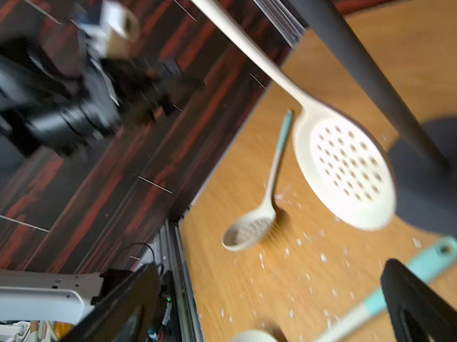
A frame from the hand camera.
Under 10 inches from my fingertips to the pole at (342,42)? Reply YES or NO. YES
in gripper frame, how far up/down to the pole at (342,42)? up 2.9 inches
